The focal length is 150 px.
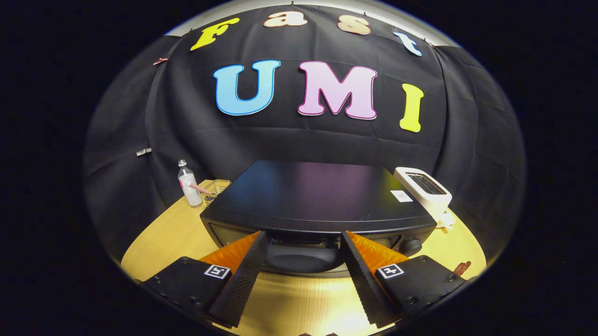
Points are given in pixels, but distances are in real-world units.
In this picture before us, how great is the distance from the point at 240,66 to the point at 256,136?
0.413 m

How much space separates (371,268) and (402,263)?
2.1 centimetres

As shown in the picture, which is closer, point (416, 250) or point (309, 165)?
point (416, 250)

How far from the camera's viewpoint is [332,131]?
2.111 feet

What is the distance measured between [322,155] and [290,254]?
1.952 feet

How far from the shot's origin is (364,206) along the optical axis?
0.617 feet

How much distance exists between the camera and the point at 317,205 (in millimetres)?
195

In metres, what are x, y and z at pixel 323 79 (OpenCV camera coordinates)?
(0.086, -0.474, 0.543)

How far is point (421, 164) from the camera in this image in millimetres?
724

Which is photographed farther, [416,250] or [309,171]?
[309,171]

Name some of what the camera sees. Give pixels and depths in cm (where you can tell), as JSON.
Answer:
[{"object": "toaster oven", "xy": [317, 205], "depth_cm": 19.4}, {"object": "worktop", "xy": [163, 233]}]

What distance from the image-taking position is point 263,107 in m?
0.584

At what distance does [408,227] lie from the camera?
5.66 inches

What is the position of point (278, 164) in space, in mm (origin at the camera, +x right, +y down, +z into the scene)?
(-56, -24, 329)

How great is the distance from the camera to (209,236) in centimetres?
32.7

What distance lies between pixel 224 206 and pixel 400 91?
885 millimetres

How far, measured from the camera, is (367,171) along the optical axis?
303 mm
